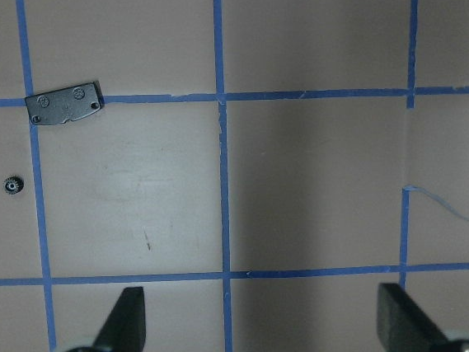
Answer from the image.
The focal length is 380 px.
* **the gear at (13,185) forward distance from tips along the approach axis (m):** 0.326
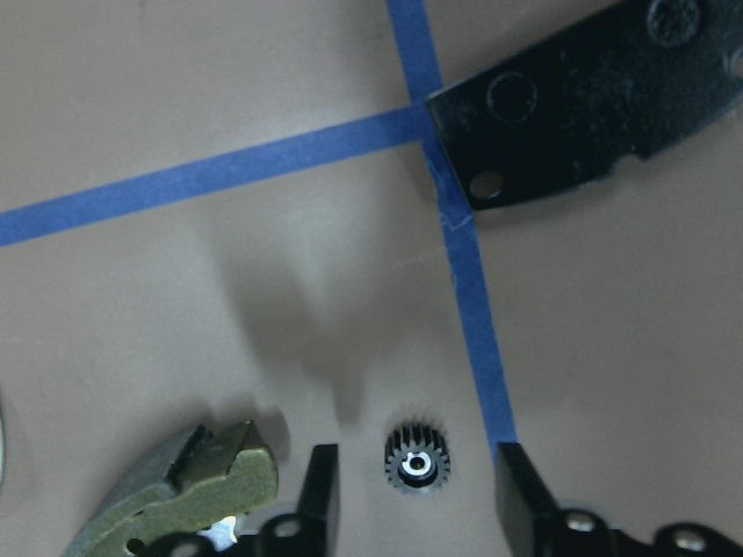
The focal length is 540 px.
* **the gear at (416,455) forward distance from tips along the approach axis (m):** 0.017
